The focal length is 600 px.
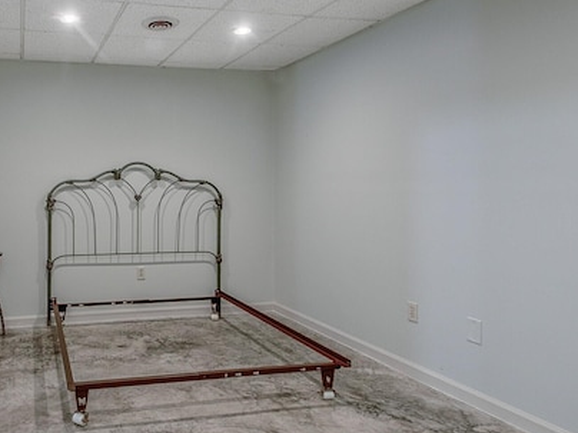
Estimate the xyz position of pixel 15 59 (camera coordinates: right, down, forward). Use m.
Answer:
(-2.23, -1.28, 4.77)

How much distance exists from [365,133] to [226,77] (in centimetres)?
183

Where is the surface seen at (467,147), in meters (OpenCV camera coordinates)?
(0.94, -0.36, 3.25)

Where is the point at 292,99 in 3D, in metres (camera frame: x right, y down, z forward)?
(0.03, -1.02, 5.24)

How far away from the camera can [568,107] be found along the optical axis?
268 centimetres

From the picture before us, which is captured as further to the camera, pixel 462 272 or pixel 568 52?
pixel 462 272

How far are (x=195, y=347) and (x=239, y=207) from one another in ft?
5.43

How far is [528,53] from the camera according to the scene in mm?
2879

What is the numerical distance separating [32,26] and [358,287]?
2806mm

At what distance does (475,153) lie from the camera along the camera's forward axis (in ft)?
10.5

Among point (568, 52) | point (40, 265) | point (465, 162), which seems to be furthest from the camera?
point (40, 265)

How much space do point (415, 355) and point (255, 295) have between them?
2.25 meters

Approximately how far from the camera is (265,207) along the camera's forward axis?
5.64 metres

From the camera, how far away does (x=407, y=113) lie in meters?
3.73

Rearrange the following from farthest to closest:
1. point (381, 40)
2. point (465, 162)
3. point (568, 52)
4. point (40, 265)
1. point (40, 265)
2. point (381, 40)
3. point (465, 162)
4. point (568, 52)

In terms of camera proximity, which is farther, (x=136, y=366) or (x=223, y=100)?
(x=223, y=100)

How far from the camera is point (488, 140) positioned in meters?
3.11

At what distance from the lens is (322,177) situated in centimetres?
475

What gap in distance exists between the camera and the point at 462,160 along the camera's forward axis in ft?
10.7

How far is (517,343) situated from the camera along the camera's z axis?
2.95 m

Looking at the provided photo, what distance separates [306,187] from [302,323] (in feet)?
3.77

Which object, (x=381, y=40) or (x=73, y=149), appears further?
(x=73, y=149)

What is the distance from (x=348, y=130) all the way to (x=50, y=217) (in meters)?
2.55
